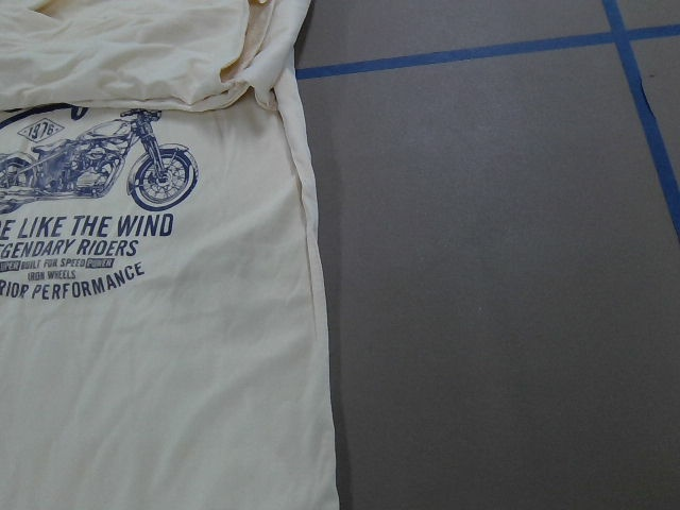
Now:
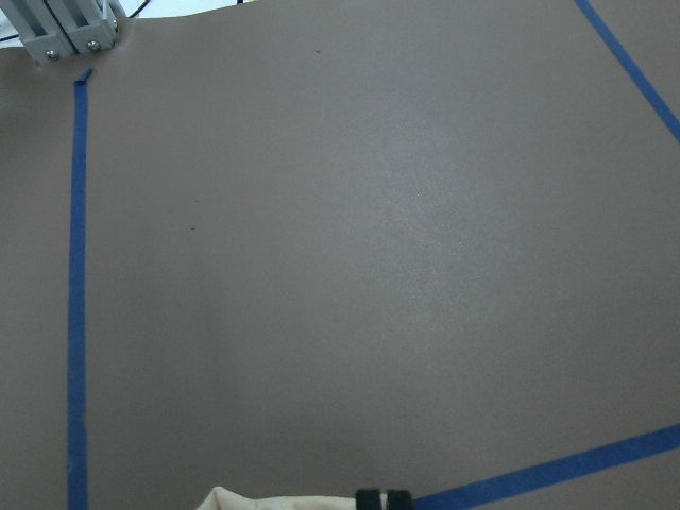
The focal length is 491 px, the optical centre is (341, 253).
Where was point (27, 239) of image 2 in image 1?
out of view
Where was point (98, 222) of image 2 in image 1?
out of view
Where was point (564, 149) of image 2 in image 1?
out of view
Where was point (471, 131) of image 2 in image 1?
out of view
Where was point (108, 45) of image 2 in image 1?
out of view
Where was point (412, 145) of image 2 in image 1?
out of view
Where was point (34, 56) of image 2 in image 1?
out of view
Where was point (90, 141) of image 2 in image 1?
out of view
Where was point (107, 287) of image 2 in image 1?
out of view
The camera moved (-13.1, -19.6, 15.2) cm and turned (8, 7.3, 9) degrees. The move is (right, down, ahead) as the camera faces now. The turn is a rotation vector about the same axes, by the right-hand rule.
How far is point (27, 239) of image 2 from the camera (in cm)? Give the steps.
Same point in image 1: out of view, so can't triangulate
Estimated depth ≈ 32.0 cm
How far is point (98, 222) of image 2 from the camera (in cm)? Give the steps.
Same point in image 1: out of view, so can't triangulate
Estimated depth ≈ 32.3 cm
